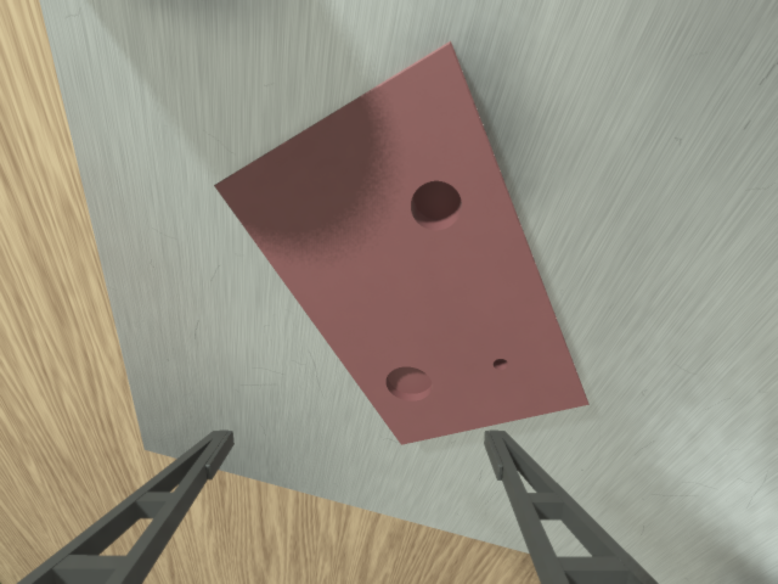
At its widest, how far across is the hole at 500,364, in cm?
0.6
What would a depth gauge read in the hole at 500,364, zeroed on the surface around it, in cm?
0.5
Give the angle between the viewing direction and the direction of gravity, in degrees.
33
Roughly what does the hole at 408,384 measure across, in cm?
2.2
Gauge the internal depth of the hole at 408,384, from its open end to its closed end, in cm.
0.5
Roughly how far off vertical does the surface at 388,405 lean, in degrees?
90
